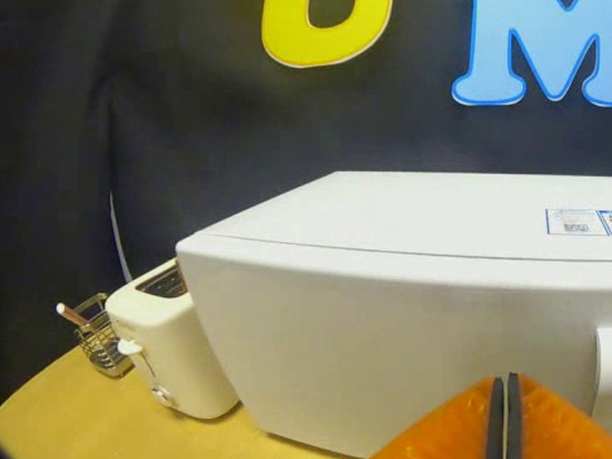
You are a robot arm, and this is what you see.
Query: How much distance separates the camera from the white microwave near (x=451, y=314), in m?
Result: 0.195 metres
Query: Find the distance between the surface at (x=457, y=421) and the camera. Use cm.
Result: 10.9 centimetres
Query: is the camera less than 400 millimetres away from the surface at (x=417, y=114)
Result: no
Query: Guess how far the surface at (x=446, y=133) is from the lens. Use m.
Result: 0.609 metres
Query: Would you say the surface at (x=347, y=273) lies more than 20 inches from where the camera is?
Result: no
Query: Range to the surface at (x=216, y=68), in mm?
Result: 788 millimetres
